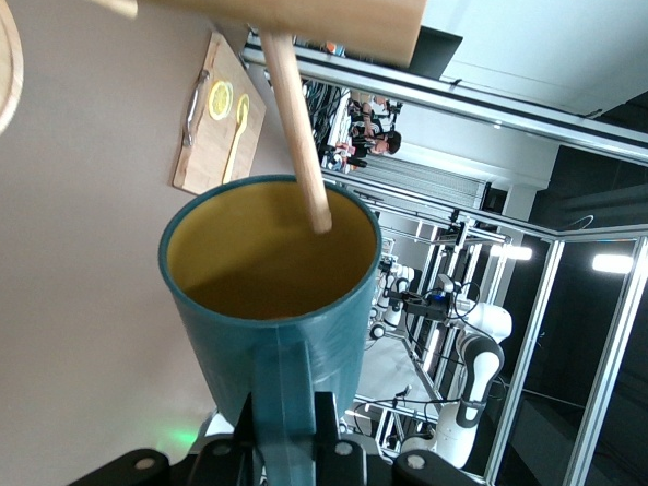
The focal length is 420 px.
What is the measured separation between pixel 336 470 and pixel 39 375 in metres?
0.466

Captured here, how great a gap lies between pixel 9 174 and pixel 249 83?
53.2 centimetres

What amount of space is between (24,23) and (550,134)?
28.52 inches

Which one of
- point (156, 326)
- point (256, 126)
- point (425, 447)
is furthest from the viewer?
point (425, 447)

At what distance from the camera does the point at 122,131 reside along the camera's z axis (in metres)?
0.482

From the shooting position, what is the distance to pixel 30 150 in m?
0.358

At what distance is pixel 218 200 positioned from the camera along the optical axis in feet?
0.572

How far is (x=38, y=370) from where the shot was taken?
1.440 ft

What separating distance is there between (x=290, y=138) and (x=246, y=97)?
0.700 m

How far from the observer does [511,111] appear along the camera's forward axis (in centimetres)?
71.3

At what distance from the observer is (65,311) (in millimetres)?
460

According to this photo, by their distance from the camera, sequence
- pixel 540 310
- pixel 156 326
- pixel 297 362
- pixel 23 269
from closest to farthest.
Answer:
pixel 297 362 → pixel 23 269 → pixel 156 326 → pixel 540 310

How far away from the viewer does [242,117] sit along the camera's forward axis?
2.613 feet

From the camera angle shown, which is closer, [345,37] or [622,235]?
[345,37]

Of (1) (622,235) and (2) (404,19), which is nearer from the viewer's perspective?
(2) (404,19)

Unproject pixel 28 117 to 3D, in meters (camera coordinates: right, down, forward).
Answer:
(-0.246, -0.105, 0.348)

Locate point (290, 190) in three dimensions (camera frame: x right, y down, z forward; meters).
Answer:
(-0.015, -0.022, 0.182)

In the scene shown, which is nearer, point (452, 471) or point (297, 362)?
point (452, 471)

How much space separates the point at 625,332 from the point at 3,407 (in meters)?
1.517

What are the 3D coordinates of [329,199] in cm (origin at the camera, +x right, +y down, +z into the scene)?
(0.2, -1.8, 18.0)

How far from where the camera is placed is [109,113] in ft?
1.476

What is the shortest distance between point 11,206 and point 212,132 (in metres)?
0.377

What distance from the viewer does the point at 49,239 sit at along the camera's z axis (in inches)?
16.05
